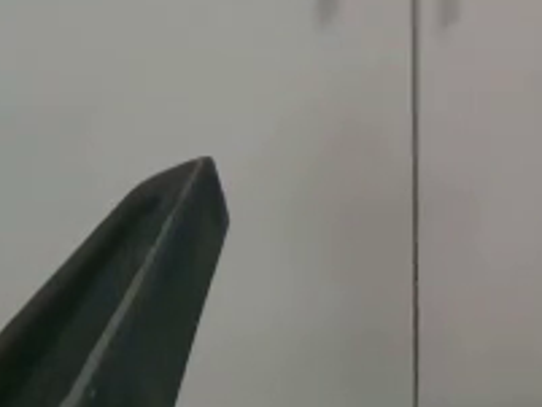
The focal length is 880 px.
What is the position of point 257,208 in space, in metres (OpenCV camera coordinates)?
(-0.007, 0.005, 0.733)

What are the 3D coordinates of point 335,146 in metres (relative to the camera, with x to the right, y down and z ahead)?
(0.052, -0.043, 0.691)

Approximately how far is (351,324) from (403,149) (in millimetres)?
185

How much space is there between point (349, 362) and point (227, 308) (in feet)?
0.395

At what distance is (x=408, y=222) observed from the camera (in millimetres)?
720

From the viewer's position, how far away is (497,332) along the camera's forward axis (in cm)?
77.1

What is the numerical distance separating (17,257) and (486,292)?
0.390 m

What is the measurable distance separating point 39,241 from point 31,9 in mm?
201

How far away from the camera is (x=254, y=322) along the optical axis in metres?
0.800

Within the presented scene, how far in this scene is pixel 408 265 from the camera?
0.743 m

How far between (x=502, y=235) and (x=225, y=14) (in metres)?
0.279

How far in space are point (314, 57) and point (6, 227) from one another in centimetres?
29.5

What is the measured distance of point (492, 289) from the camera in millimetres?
744

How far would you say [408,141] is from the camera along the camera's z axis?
2.229ft

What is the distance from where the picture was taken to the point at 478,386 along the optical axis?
0.810 m

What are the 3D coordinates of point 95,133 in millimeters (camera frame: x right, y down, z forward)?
(-126, -52, 717)

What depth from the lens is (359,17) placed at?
632 millimetres

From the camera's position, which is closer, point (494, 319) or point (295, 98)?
point (295, 98)

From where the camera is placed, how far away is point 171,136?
70.8 centimetres
